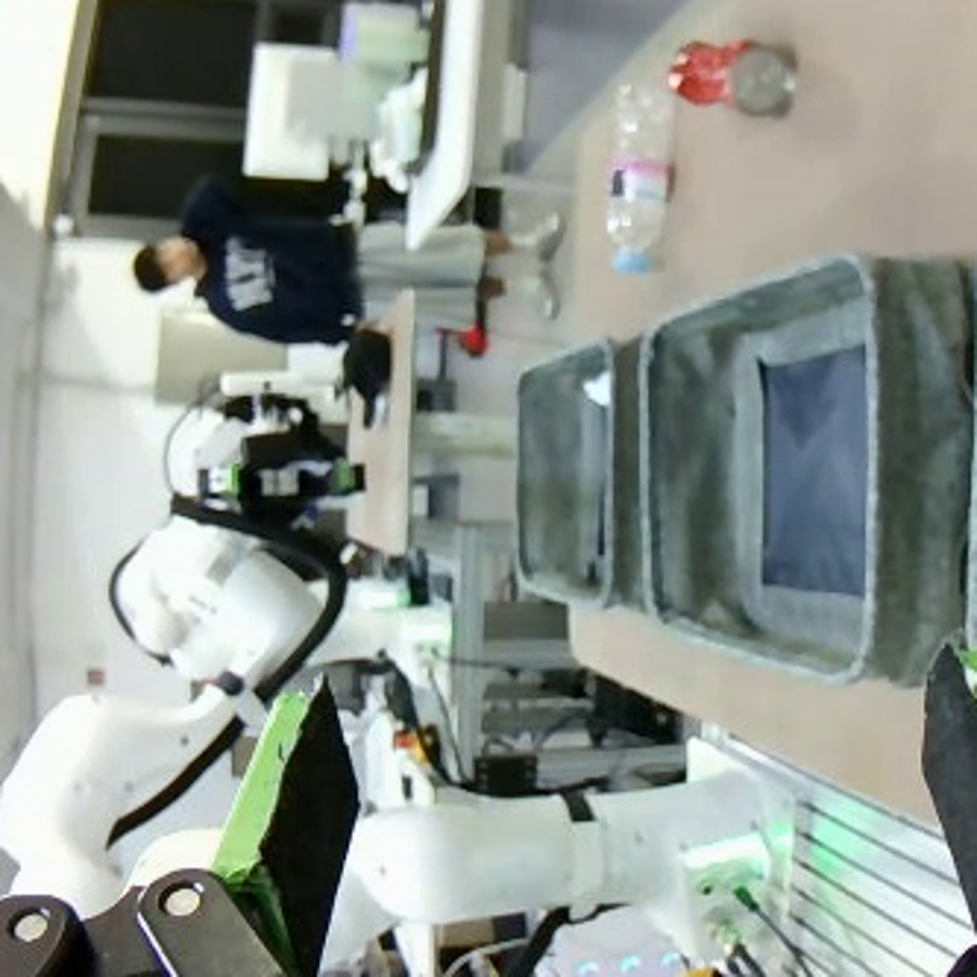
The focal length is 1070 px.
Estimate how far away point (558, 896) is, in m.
0.940
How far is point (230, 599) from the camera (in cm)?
97.3
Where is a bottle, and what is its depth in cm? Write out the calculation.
Position in the image: (643, 110)
Opposite edges: (635, 272), (645, 87)
Span in pixels = sqrt((645 - 635)^2 + (272 - 87)^2) = 185 px
Physical span ≈ 16.9 cm
Depth = focal length * physical span / span in pixels = 1070 * 16.9 / 185 = 97.7 cm
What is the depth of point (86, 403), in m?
5.691
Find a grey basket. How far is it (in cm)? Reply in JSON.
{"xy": [896, 309], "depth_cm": 51.5}
